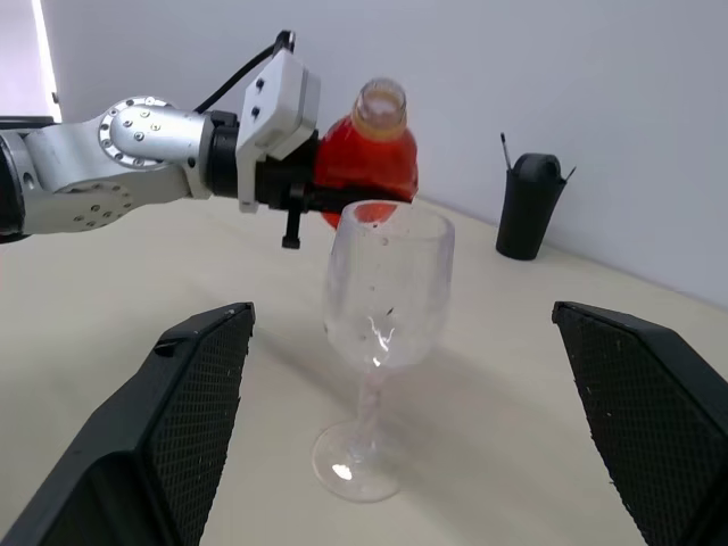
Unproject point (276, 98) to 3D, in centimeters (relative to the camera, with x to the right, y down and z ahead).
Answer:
(-4.4, -9.3, 23.7)

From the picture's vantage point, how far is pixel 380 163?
0.271 metres

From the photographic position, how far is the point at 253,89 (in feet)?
0.853

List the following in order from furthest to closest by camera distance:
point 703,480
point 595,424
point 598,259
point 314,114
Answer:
point 598,259 → point 314,114 → point 595,424 → point 703,480

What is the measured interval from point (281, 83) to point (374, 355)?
0.499 feet

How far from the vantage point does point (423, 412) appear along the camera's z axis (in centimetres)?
35.1

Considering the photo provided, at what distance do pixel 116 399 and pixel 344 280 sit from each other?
164mm

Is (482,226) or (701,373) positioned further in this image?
(482,226)

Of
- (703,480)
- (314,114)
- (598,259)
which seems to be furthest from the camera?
(598,259)

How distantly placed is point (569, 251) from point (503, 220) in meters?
0.129

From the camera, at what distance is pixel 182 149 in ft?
0.918

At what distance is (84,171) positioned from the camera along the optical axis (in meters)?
0.266

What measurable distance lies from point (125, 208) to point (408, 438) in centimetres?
25.4

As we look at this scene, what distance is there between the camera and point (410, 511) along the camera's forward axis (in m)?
0.274

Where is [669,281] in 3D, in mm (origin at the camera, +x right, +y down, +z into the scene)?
(410, 10, 595)

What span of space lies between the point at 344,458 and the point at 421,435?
62mm

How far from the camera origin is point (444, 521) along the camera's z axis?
26.9 cm

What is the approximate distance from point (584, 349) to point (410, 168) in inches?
8.14

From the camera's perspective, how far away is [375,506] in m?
0.274

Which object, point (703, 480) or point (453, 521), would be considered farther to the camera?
point (453, 521)

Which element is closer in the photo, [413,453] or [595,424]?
[595,424]

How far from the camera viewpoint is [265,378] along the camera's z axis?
36.9 cm

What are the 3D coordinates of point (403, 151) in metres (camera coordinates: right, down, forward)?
(0.025, -0.073, 0.270)
